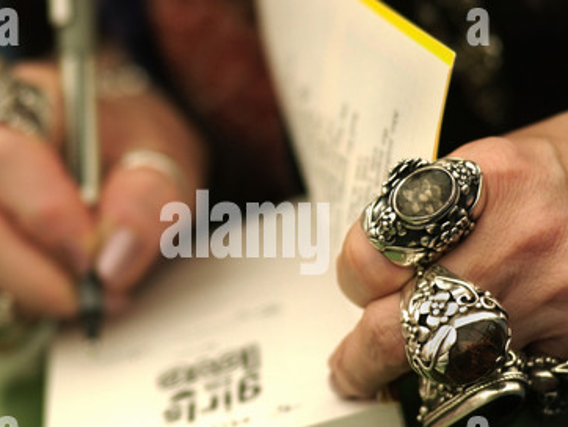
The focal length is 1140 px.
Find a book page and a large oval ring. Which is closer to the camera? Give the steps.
Book page: at (207, 374), depth ≈ 40.0 cm
Large oval ring: at (424, 209), depth ≈ 32.5 cm
Depths: 32.5 < 40.0
Closer to the camera: large oval ring
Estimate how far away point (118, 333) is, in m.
0.46
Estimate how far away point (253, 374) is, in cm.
38.9
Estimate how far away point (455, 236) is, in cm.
32.7
